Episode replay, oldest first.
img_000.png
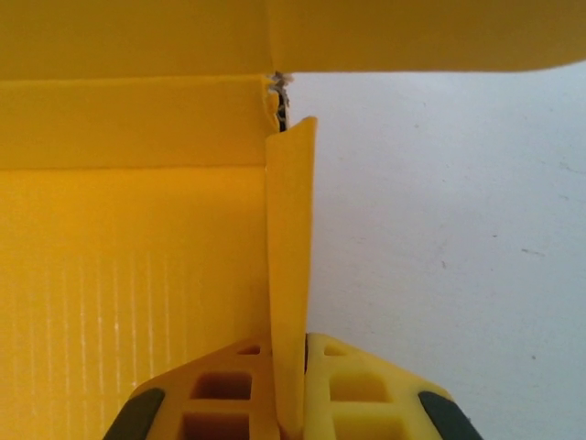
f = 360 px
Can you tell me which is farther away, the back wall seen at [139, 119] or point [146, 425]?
the back wall seen at [139, 119]
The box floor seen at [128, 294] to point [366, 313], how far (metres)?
0.074m
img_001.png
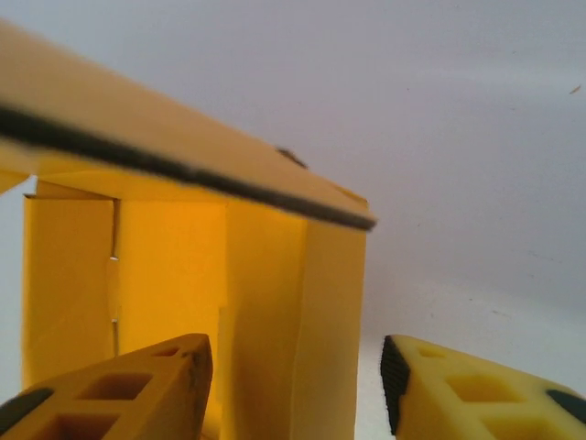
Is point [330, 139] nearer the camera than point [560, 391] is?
no
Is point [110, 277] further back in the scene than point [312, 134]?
no
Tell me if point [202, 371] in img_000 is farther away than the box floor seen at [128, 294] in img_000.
no
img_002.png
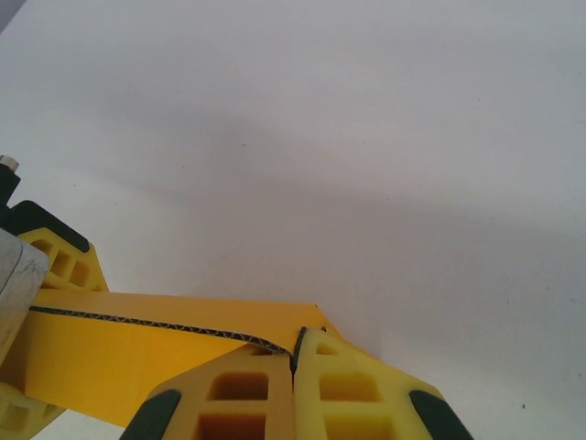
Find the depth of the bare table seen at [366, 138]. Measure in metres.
0.254m
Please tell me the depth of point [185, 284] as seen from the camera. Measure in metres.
0.259m
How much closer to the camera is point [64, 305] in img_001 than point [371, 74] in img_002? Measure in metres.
0.098m
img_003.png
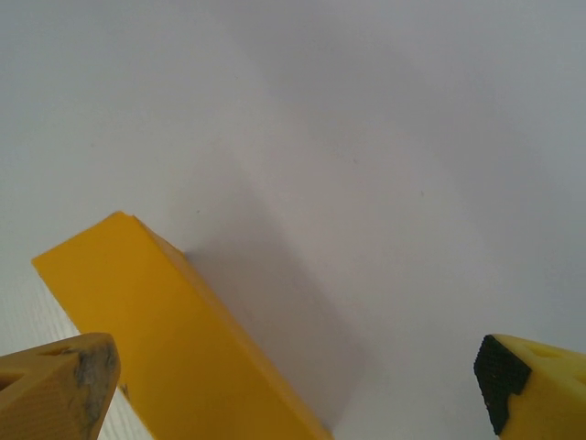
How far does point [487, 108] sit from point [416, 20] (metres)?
0.111m
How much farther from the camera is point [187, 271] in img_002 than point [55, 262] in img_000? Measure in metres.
0.153m
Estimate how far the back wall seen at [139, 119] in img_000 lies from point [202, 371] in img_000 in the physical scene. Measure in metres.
0.063m
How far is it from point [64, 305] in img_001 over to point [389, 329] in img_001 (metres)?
0.166m
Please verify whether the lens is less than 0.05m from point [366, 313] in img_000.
no
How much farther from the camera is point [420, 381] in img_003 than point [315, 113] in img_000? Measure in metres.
0.118m
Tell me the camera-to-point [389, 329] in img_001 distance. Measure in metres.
0.188m
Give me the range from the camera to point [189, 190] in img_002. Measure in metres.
0.292m
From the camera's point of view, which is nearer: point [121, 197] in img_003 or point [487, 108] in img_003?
point [121, 197] in img_003
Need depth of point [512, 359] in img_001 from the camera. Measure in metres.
0.163m
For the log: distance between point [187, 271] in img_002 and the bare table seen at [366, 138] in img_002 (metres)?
0.162m
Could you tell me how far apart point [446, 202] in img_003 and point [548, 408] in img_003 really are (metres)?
0.226m
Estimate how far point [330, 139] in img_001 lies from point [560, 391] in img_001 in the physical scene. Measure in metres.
0.187m
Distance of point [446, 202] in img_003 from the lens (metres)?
0.278m
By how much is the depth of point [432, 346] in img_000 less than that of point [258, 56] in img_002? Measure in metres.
0.213m
